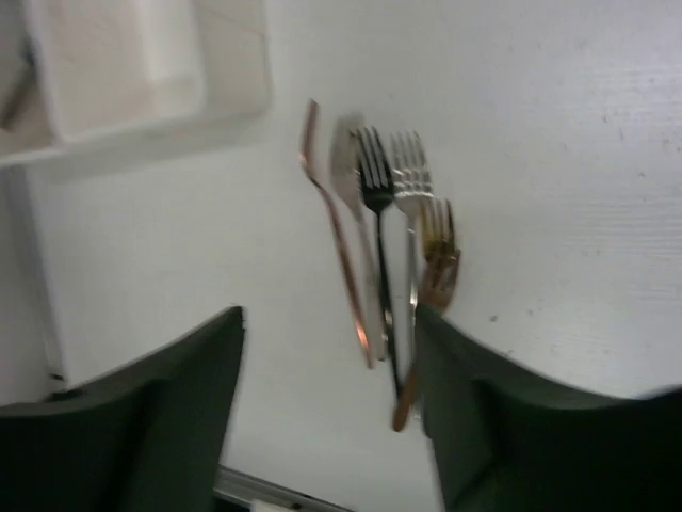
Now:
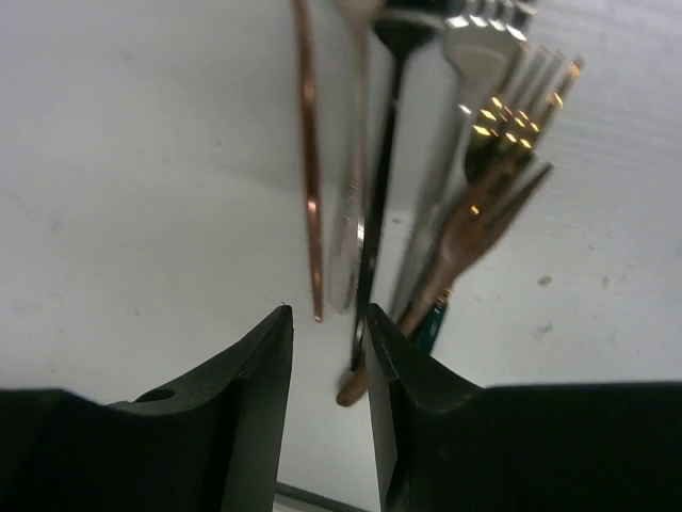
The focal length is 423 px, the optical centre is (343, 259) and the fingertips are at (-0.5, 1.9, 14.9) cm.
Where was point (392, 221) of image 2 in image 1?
[396, 296]
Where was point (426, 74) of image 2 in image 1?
[393, 218]
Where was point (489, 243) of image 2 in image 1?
[448, 299]
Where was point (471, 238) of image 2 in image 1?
[436, 297]
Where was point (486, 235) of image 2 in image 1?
[444, 294]
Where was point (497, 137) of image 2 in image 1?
[430, 240]
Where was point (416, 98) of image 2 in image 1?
[390, 231]
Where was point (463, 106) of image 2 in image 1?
[409, 229]
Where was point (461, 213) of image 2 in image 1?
[426, 283]
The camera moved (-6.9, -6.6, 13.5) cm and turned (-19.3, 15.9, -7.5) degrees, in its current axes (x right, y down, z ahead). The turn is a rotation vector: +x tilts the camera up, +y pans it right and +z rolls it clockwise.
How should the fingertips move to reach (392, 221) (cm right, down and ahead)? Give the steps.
Match in image 1: (396, 296)
Lens distortion: small
Corrected for the turn = (396, 296) rotated by (19.3, -15.9, 7.5) degrees = (281, 149)
Disparity in x = 281 - 392 = -111 px
Pixels from centre = 281 - 343 = -62 px
Depth = (focal length * move right - pixels from centre * move ahead) / disparity = (423 * (-6.9) - (-62) * 13.5) / (-111) = (-2918.7 - (-837)) / (-111) = -2081.7 / (-111) = 18.8 cm
Right of the camera = (x - centre x) * depth / focal length = (392 - 343) * 18.8 / 423 = 2.2 cm
Down from the camera = (y - centre y) * depth / focal length = (221 - 259) * 18.8 / 423 = -1.7 cm
From the fingertips = (right, down, depth) - fingertips = (2.2, -1.7, 18.8) - (-0.5, 1.9, 14.9) = (2.7, -3.6, 3.9) cm
Would the fingertips close on that exact spot? no
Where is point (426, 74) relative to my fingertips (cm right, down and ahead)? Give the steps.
Match in image 1: (393, 218)
Lens distortion: small
Corrected for the turn = (393, 218) rotated by (19.3, -15.9, 7.5) degrees = (289, 62)
Disparity in x = 289 - 426 = -137 px
Pixels from centre = 289 - 343 = -54 px
Depth = (focal length * move right - pixels from centre * move ahead) / disparity = (423 * (-6.9) - (-54) * 13.5) / (-137) = (-2918.7 - (-729)) / (-137) = -2189.7 / (-137) = 16.0 cm
Right of the camera = (x - centre x) * depth / focal length = (426 - 343) * 16.0 / 423 = 3.1 cm
Down from the camera = (y - centre y) * depth / focal length = (74 - 259) * 16.0 / 423 = -7.0 cm
From the fingertips = (right, down, depth) - fingertips = (3.1, -7.0, 16.0) - (-0.5, 1.9, 14.9) = (3.6, -8.9, 1.1) cm
Would the fingertips close on that exact spot? no
